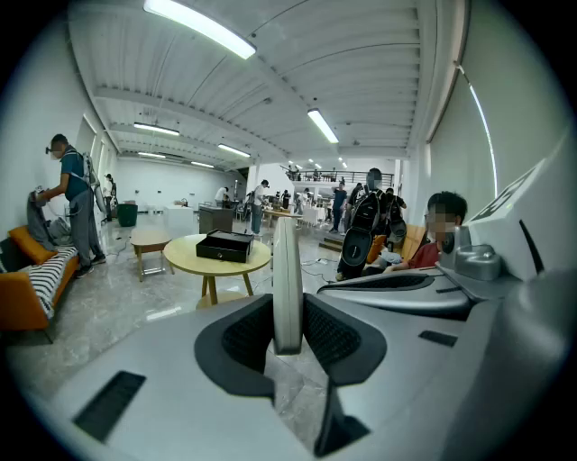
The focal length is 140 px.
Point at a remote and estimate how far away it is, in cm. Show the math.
Pixel: (286, 286)
Edge pixels: (272, 286), (302, 286)
Apparent span = 302 - 272 = 30 px
Physical span ~ 2.3 cm
Distance = focal length * physical span / apparent span = 140 * 2.3 / 30 = 10.7 cm
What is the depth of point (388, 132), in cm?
246.7
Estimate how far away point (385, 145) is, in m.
3.07
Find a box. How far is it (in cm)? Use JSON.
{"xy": [225, 245], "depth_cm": 77.4}
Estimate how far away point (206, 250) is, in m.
0.59
